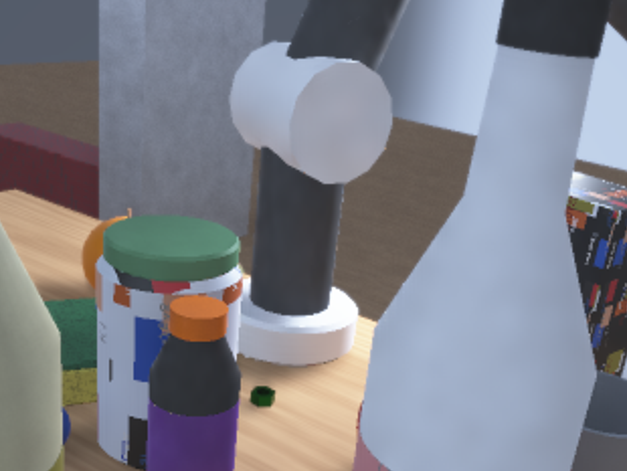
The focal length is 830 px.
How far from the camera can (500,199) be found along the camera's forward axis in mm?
249

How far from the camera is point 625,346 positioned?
0.531 m

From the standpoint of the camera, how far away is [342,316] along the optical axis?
2.208ft

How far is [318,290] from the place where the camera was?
2.178 feet

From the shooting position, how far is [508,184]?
0.247m

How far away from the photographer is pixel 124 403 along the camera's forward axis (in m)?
0.484

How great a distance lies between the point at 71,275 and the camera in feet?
2.572

